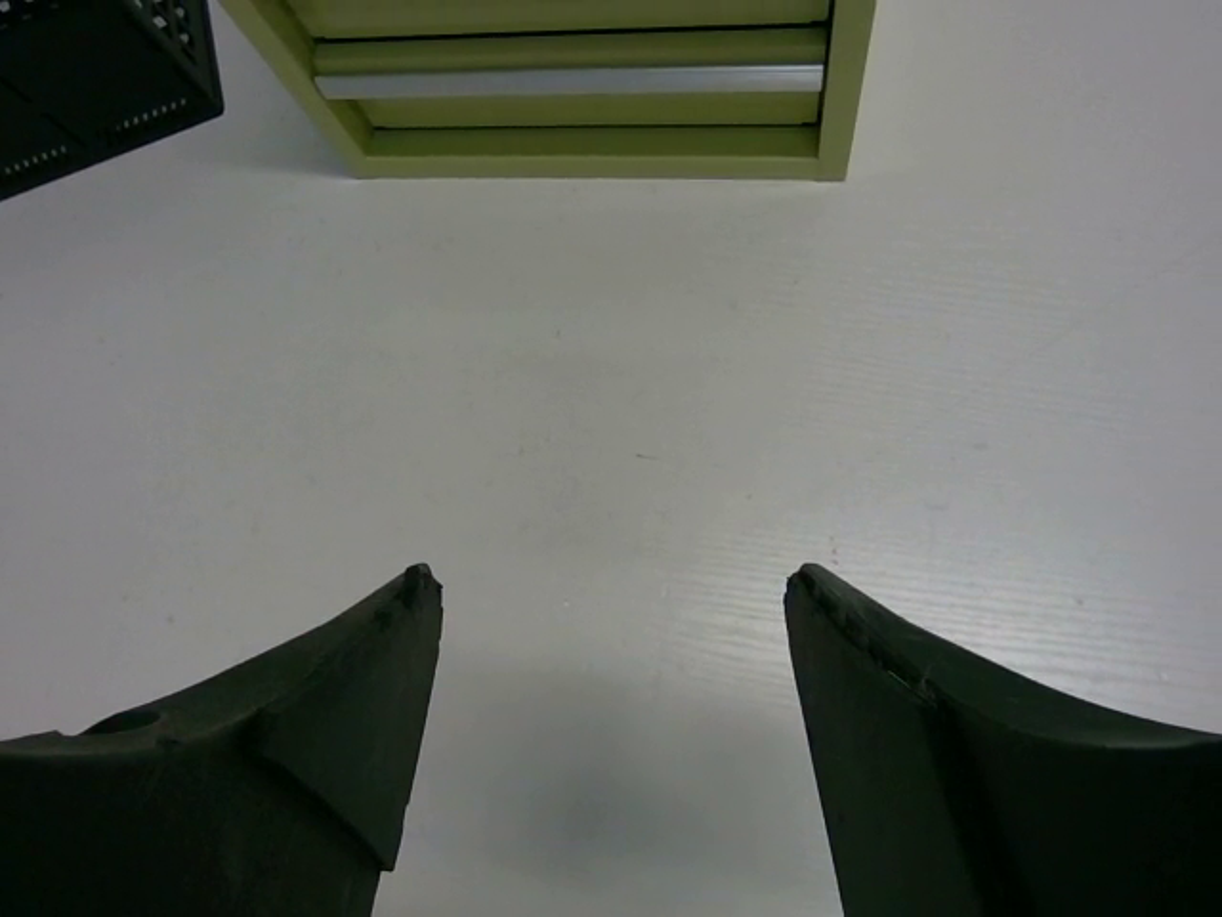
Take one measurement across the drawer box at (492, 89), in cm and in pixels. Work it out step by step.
Real span ~ 26.7 cm
Opposite edges: (291, 89), (860, 89)
Span in pixels = 860 - 291 = 569 px
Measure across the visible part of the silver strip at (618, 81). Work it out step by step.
Real span ~ 23.5 cm
Opposite edges: (317, 86), (821, 78)
Span in pixels = sqrt((821 - 317)**2 + (86 - 78)**2) = 504 px
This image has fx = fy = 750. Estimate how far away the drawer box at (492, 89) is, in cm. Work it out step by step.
Distance = focal length * real span / span in pixels = 750 * 26.7 / 569 = 35.2 cm
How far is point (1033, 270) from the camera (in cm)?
34.8
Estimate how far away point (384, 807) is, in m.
0.11
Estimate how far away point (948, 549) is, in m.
0.32
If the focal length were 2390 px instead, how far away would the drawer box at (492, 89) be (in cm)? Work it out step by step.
Distance = focal length * real span / span in pixels = 2390 * 26.7 / 569 = 112.1 cm
